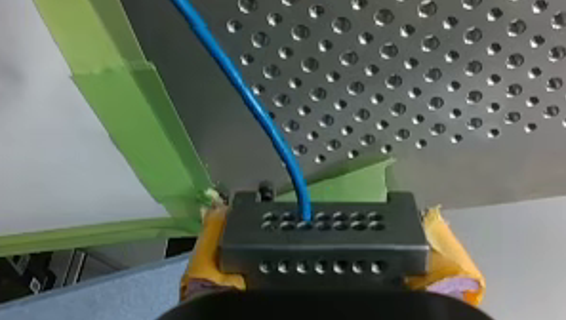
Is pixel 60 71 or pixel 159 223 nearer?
pixel 60 71

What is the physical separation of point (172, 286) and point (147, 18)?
0.698ft

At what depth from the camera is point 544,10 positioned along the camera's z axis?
0.850ft

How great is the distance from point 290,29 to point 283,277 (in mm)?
181

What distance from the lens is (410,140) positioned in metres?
0.33

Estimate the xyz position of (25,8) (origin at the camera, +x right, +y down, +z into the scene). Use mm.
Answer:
(-119, -70, 273)

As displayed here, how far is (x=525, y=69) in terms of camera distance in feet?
0.93

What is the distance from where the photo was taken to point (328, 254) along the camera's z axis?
0.11m

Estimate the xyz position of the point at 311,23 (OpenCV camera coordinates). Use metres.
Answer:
(0.014, -0.064, 0.270)

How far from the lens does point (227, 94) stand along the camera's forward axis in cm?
30.6

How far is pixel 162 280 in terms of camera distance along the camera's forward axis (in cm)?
41.2

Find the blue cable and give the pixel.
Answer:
(222,60)

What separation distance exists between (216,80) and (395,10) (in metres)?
0.10

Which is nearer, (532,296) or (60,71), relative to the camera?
(60,71)

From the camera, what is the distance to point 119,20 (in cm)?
27.4

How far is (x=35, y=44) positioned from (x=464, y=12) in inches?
8.15

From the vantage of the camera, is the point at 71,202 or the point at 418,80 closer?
the point at 418,80

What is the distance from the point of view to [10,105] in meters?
0.32
